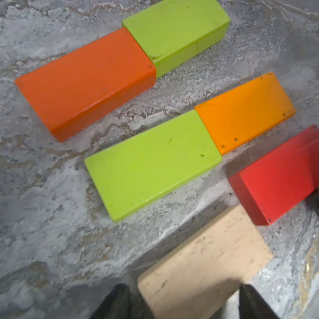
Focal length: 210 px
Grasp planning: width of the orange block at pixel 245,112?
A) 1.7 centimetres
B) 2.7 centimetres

B

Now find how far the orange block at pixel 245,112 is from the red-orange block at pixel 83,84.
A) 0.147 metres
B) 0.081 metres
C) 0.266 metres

B

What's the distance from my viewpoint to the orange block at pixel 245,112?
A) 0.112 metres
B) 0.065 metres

A

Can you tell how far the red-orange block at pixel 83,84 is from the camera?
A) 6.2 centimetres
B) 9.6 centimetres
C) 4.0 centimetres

B

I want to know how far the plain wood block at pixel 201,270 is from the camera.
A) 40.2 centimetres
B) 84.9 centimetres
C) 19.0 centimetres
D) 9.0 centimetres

D

